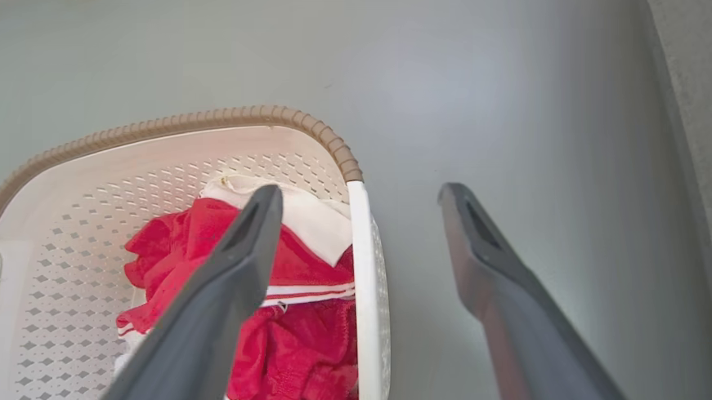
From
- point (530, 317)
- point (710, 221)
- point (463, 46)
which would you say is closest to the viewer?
point (530, 317)

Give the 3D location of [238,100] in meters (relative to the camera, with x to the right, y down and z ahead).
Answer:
(-0.136, -0.116, 0.449)

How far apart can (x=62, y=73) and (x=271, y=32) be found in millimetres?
353

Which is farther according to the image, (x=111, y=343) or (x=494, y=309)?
(x=111, y=343)

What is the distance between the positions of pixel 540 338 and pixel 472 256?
0.021 m

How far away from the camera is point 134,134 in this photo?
251 mm

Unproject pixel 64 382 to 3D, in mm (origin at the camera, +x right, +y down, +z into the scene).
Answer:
(-230, 145, 315)

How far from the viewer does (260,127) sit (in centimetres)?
24.4

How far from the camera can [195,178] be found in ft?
1.003

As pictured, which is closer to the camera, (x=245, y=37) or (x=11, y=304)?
(x=11, y=304)

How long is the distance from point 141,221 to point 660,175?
16.86 inches

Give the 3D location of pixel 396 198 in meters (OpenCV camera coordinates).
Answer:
(0.037, -0.002, 0.362)

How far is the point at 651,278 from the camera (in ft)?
0.958

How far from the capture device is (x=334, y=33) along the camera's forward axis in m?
0.435

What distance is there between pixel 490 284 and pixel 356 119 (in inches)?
13.10

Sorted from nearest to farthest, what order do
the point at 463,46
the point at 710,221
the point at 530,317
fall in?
the point at 530,317 < the point at 710,221 < the point at 463,46

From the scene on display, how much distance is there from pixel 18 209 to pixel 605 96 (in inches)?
18.37

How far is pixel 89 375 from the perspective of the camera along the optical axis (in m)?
0.332

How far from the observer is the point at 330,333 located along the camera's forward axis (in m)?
0.292

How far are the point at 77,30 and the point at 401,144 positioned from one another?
1.849 feet

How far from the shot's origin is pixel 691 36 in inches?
8.01

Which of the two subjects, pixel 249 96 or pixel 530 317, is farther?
pixel 249 96

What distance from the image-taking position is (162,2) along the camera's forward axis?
53.8cm
